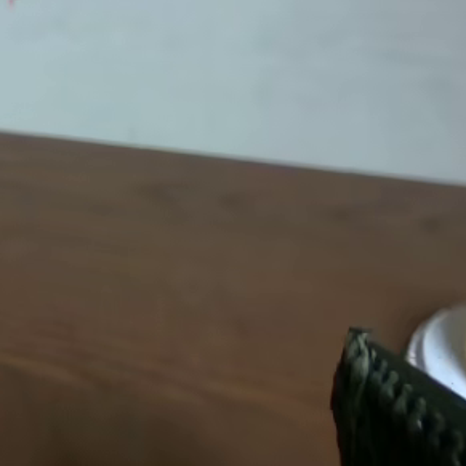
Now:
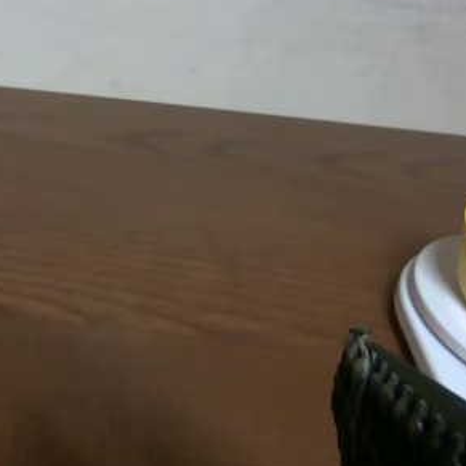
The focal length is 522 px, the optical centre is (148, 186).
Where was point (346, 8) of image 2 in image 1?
[360, 65]
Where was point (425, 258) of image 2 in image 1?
[433, 332]
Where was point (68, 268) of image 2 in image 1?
[80, 329]
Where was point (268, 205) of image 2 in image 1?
[279, 265]
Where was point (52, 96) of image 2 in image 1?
[71, 145]
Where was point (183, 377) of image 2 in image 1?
[189, 449]
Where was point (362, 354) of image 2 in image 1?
on the gripper
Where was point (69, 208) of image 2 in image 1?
[84, 266]
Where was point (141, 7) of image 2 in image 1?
[159, 62]
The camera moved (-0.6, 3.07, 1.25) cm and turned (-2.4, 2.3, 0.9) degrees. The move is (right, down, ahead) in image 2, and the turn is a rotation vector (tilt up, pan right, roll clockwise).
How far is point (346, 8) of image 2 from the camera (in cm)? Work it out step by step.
Match in image 1: (360, 65)
Lens distortion: small
With the camera's turn undone = (360, 65) rotated by (2.4, -2.3, -0.9) degrees = (336, 41)
Disparity in y = 41 - 8 = 33 px
Pixels from centre = 41 - 186 = -145 px
Depth = (focal length * move down - pixels from centre * move ahead) / disparity = (522 * 3.07 - (-145) * 1.25) / 33 = (1602.54 - (-181.25)) / 33 = 1783.79 / 33 = 54.1 cm
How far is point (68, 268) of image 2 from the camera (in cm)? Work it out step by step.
Match in image 1: (80, 329)
Lens distortion: small
With the camera's turn undone = (80, 329) rotated by (2.4, -2.3, -0.9) degrees = (61, 308)
Disparity in y = 308 - 268 = 40 px
Pixels from centre = 308 - 186 = 122 px
Depth = (focal length * move down - pixels from centre * move ahead) / disparity = (522 * 3.07 - 122 * 1.25) / 40 = (1602.54 - 152.5) / 40 = 1450.04 / 40 = 36.3 cm
